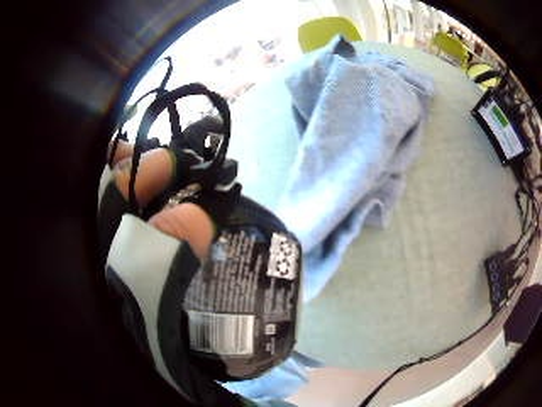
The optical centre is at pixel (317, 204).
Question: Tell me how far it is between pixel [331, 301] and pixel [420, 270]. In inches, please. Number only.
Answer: 5.6

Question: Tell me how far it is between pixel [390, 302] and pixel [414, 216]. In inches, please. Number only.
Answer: 5.0

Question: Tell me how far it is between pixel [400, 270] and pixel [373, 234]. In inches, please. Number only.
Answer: 2.6

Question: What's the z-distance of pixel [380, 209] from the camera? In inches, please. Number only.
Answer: 5.2

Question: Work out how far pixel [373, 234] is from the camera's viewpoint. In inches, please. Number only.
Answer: 6.9

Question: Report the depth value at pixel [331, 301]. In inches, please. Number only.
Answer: 7.3

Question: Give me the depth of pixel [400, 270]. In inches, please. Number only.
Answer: 6.0

